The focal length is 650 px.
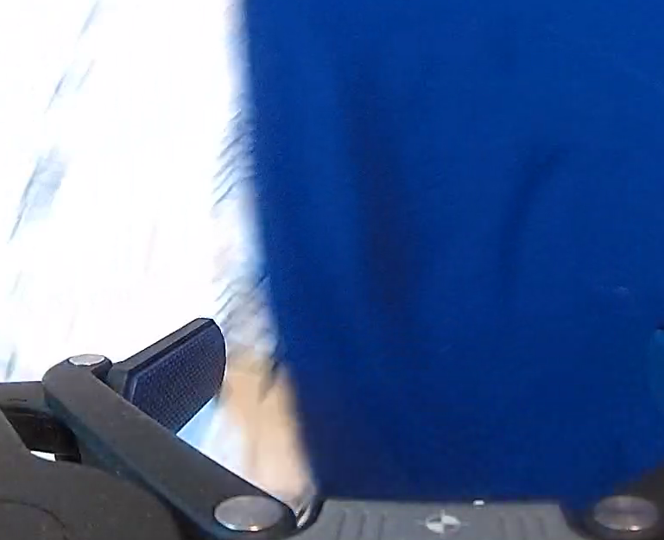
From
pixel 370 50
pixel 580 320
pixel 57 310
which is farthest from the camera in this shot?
pixel 370 50

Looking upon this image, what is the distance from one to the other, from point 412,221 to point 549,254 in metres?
0.045

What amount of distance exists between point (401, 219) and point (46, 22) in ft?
0.482

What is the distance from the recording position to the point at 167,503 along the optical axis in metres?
0.070

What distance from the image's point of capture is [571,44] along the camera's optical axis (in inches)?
9.66

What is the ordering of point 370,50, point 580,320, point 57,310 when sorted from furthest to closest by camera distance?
point 370,50
point 580,320
point 57,310

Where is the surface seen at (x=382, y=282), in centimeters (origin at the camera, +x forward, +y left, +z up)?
(17.9, -1.4, -0.3)

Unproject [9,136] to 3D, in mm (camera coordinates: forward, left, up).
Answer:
(180, 101, 37)

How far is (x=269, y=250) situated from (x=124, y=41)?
9.6 centimetres

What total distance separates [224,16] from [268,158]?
0.070 m

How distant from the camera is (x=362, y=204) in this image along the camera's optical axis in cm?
19.0

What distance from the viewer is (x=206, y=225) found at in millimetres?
176

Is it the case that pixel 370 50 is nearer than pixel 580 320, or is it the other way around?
pixel 580 320

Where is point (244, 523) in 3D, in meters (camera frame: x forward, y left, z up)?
(0.065, 0.010, -0.027)

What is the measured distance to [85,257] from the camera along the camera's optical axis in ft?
0.538

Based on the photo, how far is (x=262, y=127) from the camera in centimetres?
19.7

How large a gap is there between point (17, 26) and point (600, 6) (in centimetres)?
25.2

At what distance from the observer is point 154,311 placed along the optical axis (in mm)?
161

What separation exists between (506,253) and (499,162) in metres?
0.035

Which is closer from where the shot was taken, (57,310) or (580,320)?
(57,310)

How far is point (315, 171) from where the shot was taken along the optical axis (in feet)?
0.631

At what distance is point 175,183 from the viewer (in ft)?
0.593

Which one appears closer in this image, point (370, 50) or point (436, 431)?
point (436, 431)
